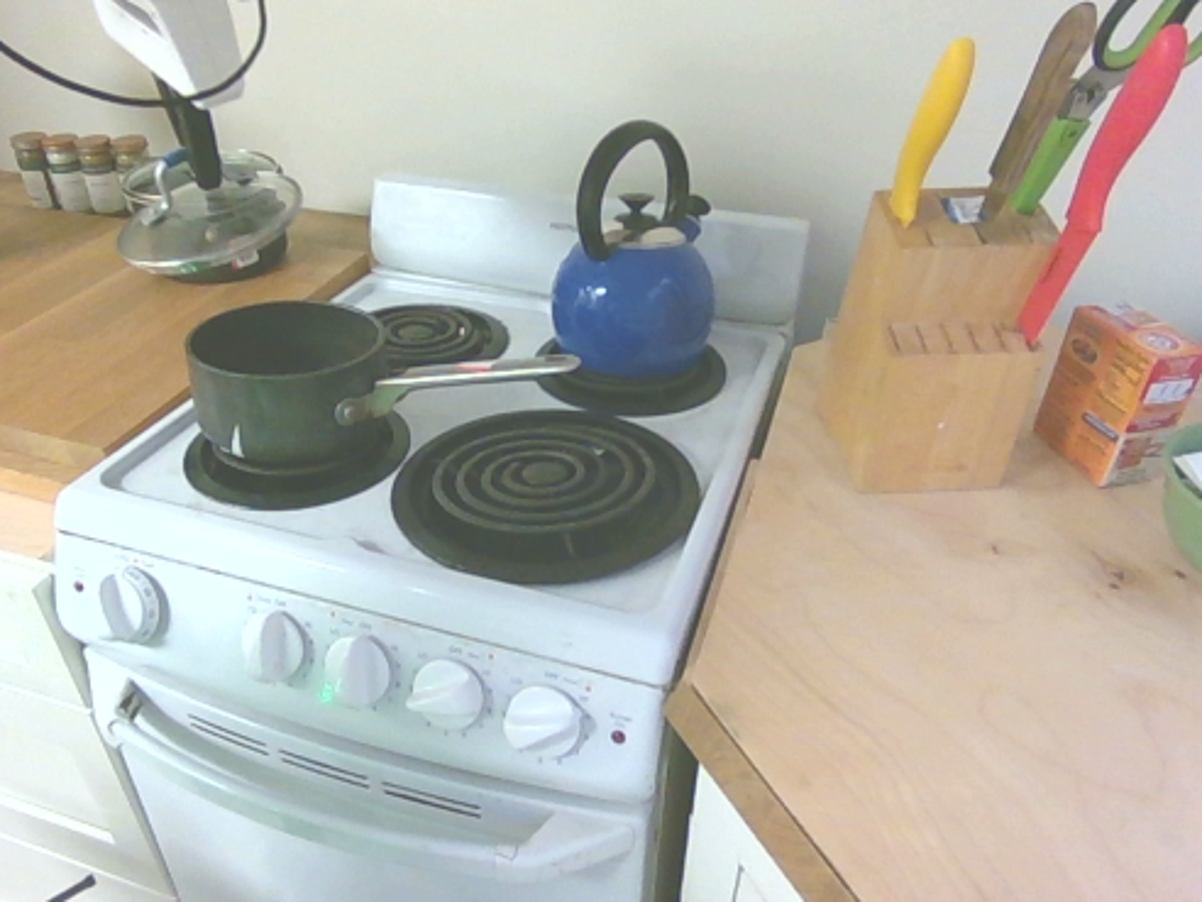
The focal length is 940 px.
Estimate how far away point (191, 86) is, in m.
0.632
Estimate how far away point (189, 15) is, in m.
0.607
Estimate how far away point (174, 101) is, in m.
0.708
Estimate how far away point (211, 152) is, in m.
0.749
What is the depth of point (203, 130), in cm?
73.3
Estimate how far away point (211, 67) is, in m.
0.628
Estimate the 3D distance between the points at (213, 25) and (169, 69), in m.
0.058
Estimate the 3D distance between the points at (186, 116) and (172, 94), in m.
0.018
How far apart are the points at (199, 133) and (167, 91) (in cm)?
3.6
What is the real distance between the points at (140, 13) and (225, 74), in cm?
8.7
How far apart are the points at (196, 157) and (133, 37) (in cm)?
9.2
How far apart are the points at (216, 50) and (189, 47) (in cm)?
1.8
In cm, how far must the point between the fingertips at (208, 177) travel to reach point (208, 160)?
2.0
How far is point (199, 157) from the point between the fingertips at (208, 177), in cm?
2.6
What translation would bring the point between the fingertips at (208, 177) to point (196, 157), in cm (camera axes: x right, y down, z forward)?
-0.1, -0.7, -2.6
